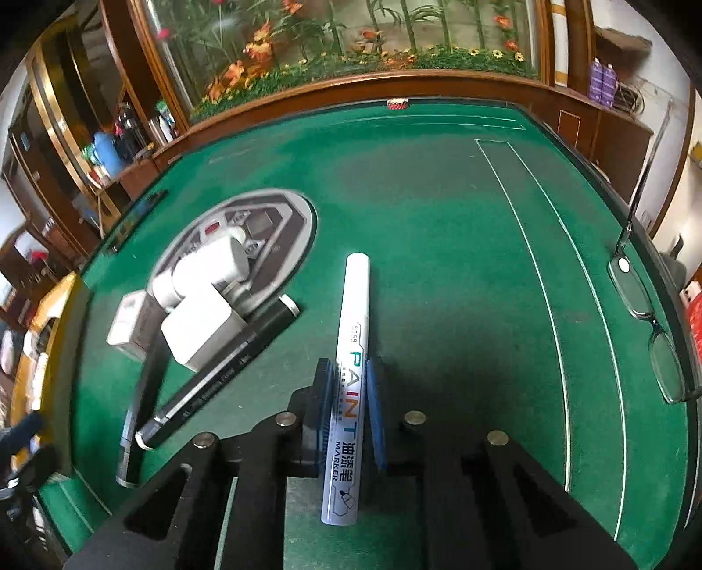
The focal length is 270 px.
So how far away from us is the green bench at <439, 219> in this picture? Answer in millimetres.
Looks like 194 mm.
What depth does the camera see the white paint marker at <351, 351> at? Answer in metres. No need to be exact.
That's 0.12 m.
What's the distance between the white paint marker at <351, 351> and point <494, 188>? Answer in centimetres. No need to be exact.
Close to 20 cm.
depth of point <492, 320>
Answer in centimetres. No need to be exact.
It's 14 cm away.
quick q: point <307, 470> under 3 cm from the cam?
No
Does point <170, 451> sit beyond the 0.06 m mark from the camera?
Yes
